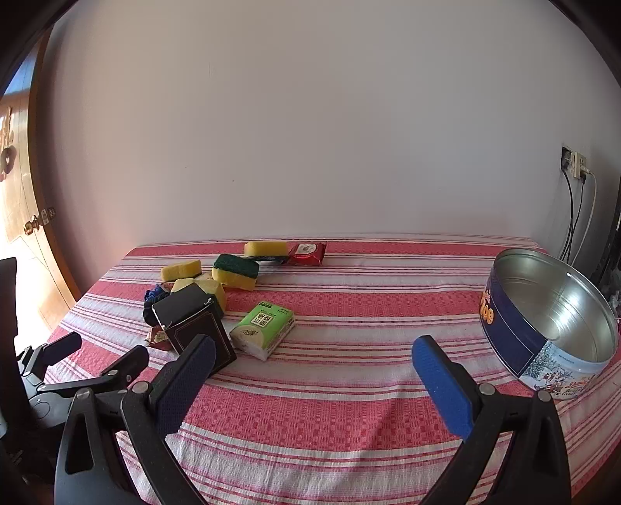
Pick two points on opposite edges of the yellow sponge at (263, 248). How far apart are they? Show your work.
Real size ≈ 7.2 cm
Edges: (244, 249), (287, 248)
Apparent size = √((287 − 244)² + (249 − 248)²) = 43 px
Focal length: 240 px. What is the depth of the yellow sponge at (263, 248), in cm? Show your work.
Depth = focal length × real size / apparent size = 240 × 7.2 / 43 = 40.2 cm
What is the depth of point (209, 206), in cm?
49.7
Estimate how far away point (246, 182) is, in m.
0.466
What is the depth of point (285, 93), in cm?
36.7
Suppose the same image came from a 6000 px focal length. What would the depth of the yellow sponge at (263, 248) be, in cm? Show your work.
Depth = focal length × real size / apparent size = 6000 × 7.2 / 43 = 1004.7 cm
